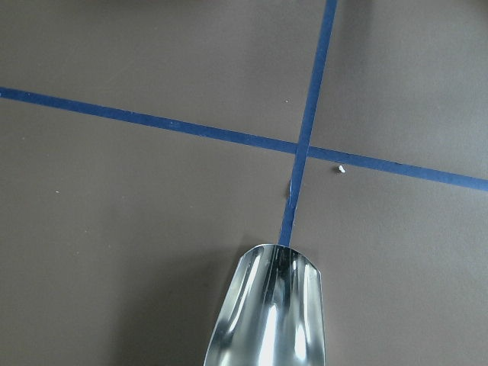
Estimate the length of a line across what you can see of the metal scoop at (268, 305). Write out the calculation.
Actual size ≈ 8.6 cm
Opposite edges: (223, 305), (322, 305)
Size in pixels = 322 - 223 = 99 px
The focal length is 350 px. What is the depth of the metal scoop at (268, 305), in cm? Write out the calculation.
Distance from the camera = focal length × actual size / size in pixels = 350 × 8.6 / 99 = 30.4 cm
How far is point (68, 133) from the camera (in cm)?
32.7
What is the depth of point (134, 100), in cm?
32.7
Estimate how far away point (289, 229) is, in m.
0.321
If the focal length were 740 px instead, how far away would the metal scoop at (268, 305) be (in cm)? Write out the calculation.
Distance from the camera = focal length × actual size / size in pixels = 740 × 8.6 / 99 = 64.3 cm
